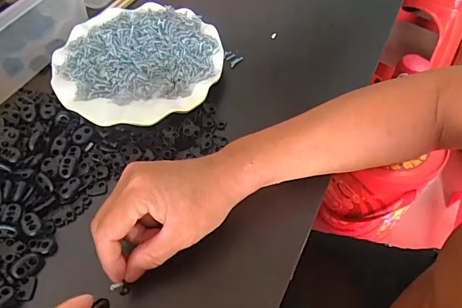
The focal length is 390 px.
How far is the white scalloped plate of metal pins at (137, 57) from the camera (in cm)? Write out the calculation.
Endpoints: (51, 62), (223, 62)
True span: about 19.6 cm
Span in the image = 223 - 51 = 172 px
Distance from the camera = focal length * true span / span in the image = 390 * 19.6 / 172 = 44.4 cm
